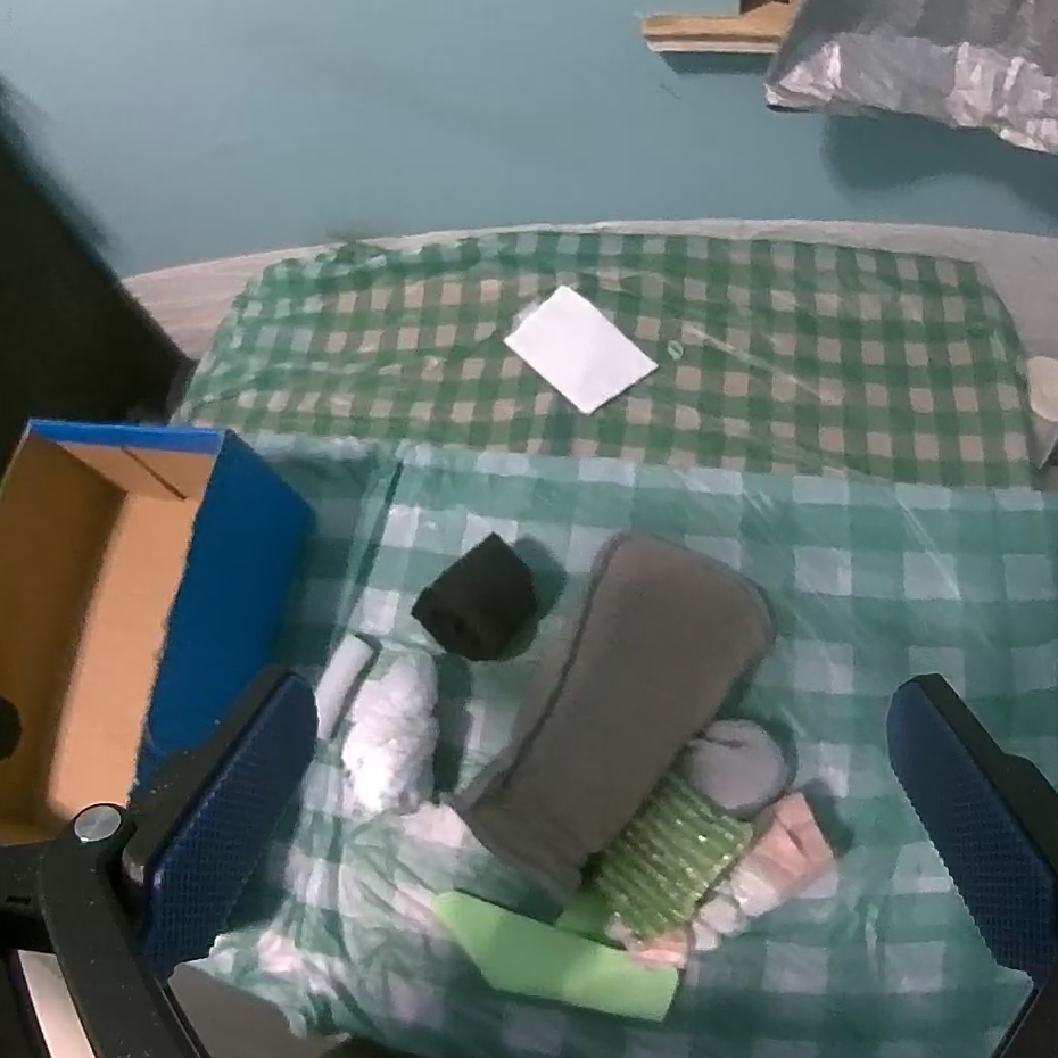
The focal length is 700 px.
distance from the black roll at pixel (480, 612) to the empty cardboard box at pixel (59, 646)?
About 0.381 meters.

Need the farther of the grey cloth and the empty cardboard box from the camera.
The empty cardboard box.

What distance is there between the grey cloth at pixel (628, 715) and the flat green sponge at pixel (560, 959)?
About 0.146 meters.

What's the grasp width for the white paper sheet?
About 0.120 meters.

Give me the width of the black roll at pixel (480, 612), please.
About 0.069 meters.

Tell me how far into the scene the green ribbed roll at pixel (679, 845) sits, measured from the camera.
About 0.297 meters.

